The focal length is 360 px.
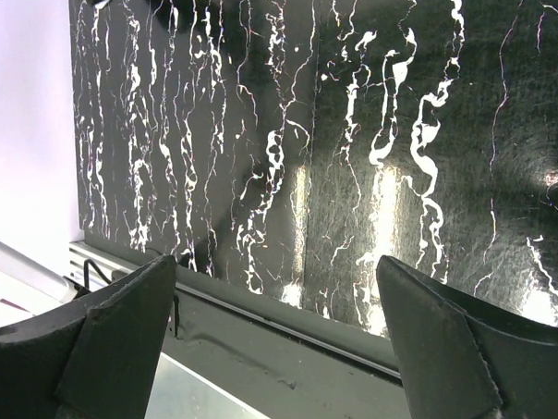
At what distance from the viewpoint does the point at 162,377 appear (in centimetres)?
61.6

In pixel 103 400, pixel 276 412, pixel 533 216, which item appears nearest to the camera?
pixel 103 400

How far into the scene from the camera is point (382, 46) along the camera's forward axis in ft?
1.093

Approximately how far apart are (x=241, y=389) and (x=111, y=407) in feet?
1.465

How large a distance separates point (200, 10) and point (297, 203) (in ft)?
0.960

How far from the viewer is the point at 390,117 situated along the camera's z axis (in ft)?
1.096

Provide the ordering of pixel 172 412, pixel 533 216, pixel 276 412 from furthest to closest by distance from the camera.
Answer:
pixel 172 412 > pixel 276 412 > pixel 533 216

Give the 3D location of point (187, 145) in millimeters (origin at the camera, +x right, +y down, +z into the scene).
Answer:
(-132, -91, 522)

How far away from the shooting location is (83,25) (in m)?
0.680

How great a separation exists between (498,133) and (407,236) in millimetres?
112

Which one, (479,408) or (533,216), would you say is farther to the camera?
(533,216)

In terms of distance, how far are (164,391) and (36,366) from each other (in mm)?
643

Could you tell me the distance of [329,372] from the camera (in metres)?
0.401

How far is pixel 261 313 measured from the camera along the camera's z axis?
1.516 feet

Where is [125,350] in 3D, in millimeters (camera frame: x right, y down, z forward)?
(-42, 39, 98)

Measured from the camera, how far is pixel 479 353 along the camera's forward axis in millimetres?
73

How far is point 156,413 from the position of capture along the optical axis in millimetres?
644

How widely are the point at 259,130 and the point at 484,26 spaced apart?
244 millimetres

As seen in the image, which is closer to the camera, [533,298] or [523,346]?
[523,346]

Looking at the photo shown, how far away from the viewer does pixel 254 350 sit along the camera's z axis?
18.54 inches

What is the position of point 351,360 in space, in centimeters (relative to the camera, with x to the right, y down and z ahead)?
(7.8, 16.2, 38.5)

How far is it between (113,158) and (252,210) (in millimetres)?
350

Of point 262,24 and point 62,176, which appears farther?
point 62,176
